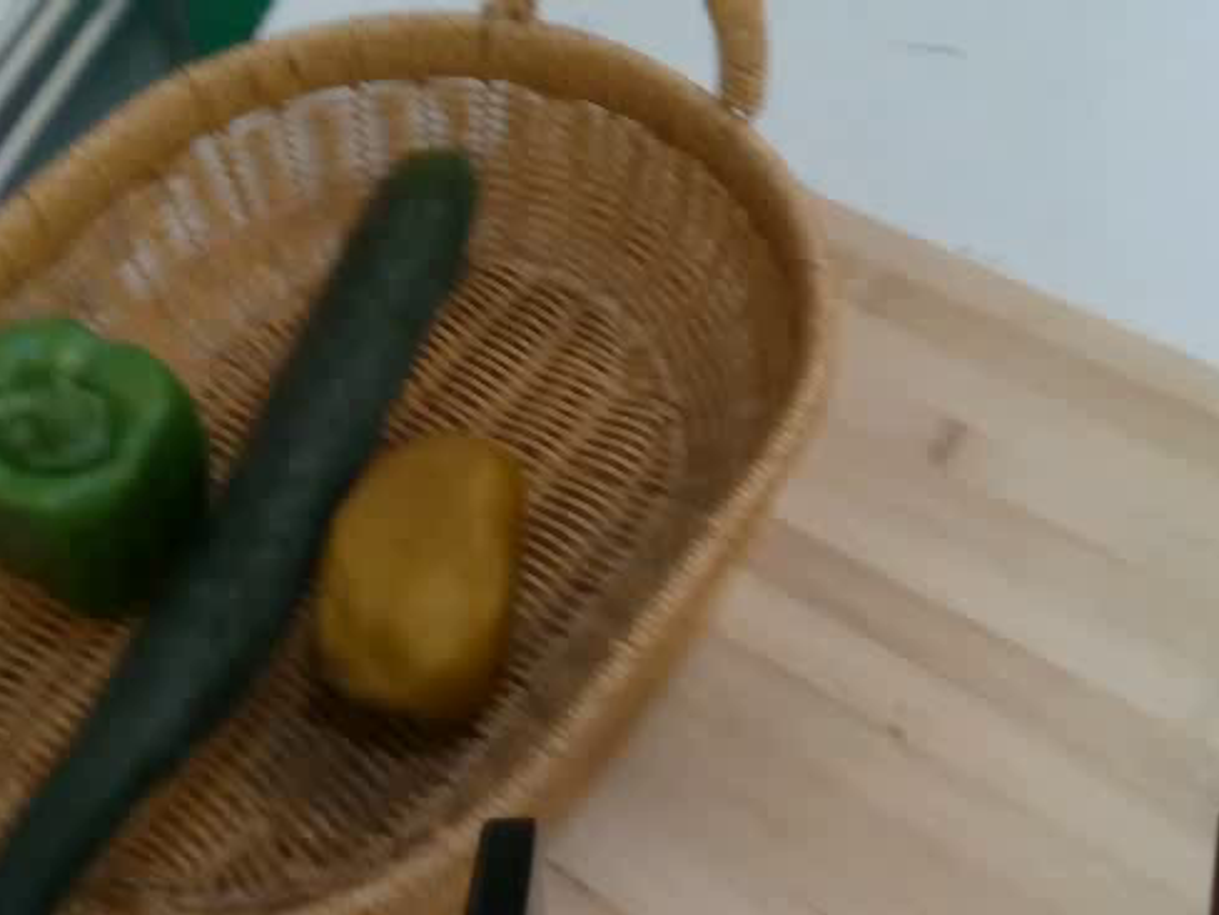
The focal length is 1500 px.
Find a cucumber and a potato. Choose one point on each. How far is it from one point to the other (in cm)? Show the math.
Cucumber: pixel (255, 549), depth ≈ 42.5 cm
Potato: pixel (420, 579), depth ≈ 41.8 cm
Difference in the image plane ≈ 4.8 cm
Depth difference = 42.5 − 41.8 = 0.7 cm
Total distance = √(difference in the image plane² + depth difference²) = √(4.8² + 0.7²) = 4.9 cm
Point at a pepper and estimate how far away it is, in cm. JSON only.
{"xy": [61, 455], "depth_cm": 42.6}
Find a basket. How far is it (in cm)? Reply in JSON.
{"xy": [761, 474], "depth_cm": 40.7}
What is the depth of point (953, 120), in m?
0.568
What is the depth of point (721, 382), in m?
0.499
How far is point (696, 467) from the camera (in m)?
0.490
